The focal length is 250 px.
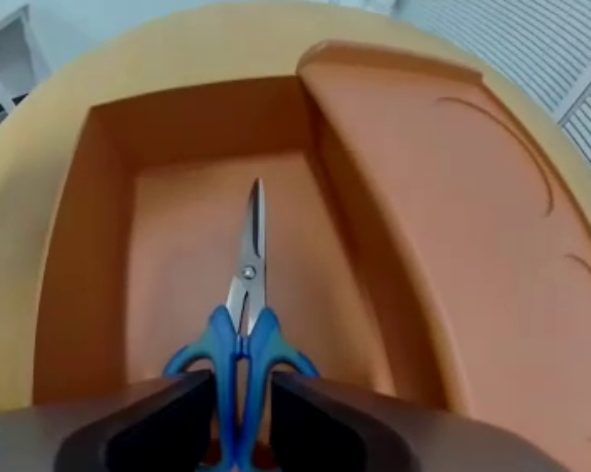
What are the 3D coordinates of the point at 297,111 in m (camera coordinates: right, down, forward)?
(0.003, -0.075, 0.145)

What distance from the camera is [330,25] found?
0.379 meters

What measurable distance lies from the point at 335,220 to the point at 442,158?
0.067 m

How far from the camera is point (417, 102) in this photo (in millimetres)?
123

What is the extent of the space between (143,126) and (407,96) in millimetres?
148

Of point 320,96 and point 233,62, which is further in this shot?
point 233,62

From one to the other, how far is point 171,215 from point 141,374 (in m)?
0.094

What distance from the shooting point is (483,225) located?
0.297 ft

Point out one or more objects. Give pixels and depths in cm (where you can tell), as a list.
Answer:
- open box (86,250): 9.4 cm
- scissors (246,317)

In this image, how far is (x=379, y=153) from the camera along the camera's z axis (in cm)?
10.0

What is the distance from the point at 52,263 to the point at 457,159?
0.178m

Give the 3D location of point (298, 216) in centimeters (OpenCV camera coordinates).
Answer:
(0.2, -1.1, 15.1)

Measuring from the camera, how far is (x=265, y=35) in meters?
0.312

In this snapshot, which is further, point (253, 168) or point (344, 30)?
point (344, 30)

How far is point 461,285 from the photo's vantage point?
77mm

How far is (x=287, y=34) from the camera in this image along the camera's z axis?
0.326m

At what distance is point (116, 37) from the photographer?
0.931 feet

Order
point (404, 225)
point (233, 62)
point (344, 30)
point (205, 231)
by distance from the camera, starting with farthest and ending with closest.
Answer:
point (344, 30) → point (233, 62) → point (205, 231) → point (404, 225)
